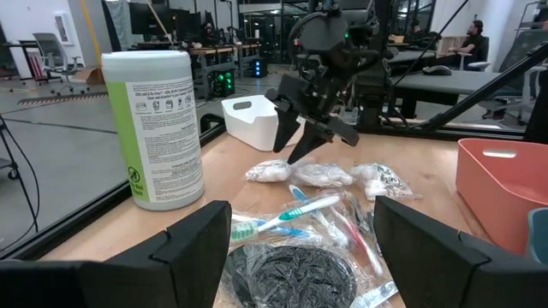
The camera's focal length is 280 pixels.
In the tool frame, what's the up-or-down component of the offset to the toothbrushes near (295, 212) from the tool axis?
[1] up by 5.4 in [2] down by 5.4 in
2
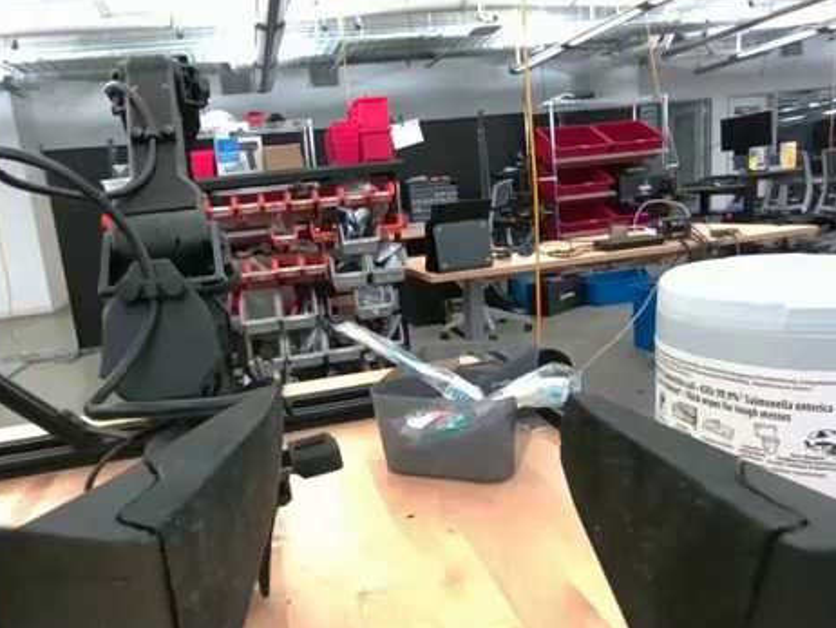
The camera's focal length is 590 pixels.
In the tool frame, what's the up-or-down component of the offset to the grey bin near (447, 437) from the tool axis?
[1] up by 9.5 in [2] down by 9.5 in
2
